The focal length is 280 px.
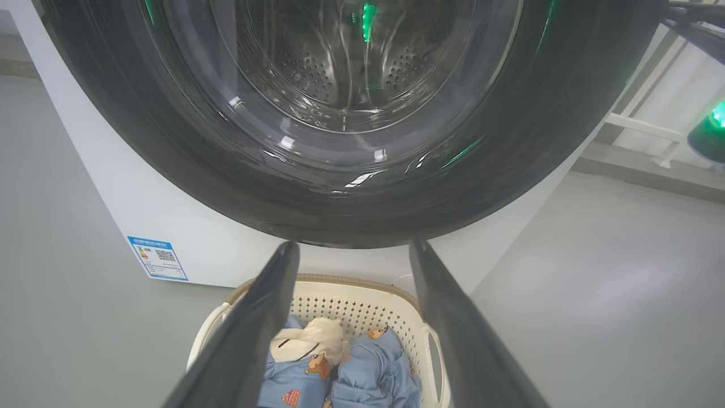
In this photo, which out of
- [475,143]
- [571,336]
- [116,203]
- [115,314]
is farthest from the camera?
[571,336]

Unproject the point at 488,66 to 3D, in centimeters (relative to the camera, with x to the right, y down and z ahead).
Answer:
(11.3, -11.5, 24.4)

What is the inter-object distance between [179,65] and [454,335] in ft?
0.971

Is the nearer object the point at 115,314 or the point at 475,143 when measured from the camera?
the point at 475,143

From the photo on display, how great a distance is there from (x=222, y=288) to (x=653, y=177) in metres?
1.514

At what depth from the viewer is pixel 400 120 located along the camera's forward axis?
0.315 metres

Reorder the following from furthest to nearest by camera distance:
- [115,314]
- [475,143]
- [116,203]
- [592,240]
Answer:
[592,240] > [115,314] > [116,203] > [475,143]

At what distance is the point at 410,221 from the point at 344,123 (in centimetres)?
14.0

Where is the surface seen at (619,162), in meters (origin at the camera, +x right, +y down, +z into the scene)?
(1.046, -0.133, 1.089)

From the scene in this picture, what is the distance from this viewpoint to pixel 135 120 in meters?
0.251

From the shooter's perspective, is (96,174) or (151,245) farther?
(151,245)

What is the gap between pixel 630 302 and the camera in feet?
2.096

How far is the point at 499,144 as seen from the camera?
0.872 feet

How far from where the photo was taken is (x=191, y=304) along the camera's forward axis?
469 millimetres

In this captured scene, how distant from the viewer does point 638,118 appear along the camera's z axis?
1.009m

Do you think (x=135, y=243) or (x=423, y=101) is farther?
(x=135, y=243)

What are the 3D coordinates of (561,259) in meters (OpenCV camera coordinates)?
(0.522, 0.167, 0.712)

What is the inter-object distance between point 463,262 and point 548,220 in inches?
23.02

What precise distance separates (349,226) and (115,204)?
311 mm

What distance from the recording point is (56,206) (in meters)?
0.566

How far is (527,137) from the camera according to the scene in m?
0.255

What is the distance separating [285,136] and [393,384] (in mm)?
332

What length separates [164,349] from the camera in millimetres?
411
